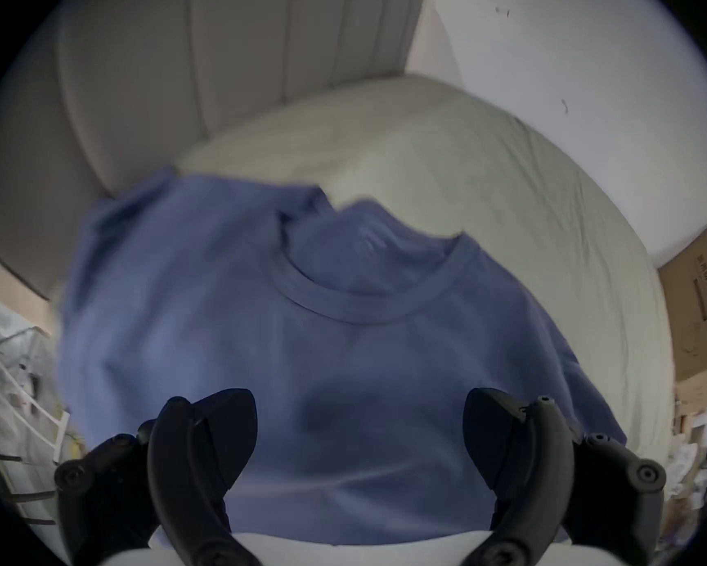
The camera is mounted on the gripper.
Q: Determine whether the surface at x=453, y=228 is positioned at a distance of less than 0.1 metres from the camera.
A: No.
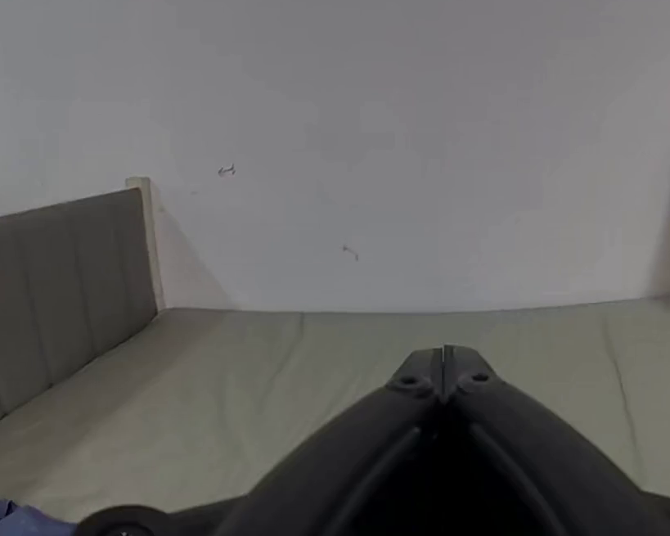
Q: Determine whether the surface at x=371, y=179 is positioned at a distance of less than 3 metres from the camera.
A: Yes.
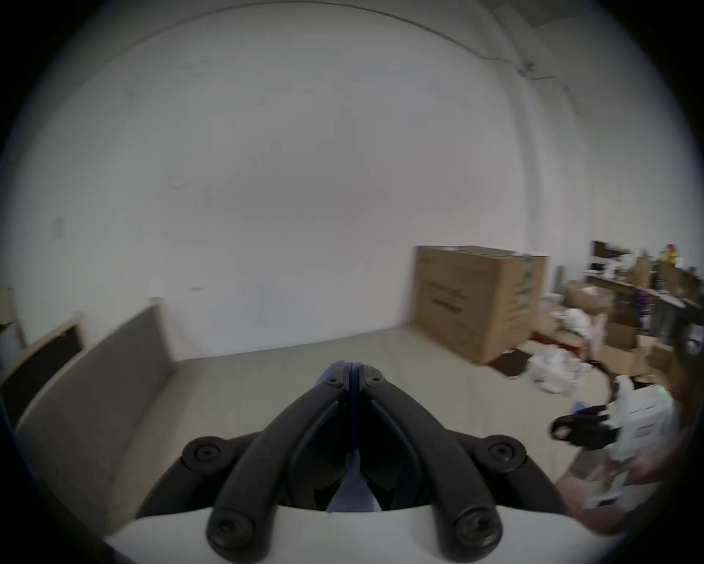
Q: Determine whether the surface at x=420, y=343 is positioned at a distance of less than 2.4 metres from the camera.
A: Yes.
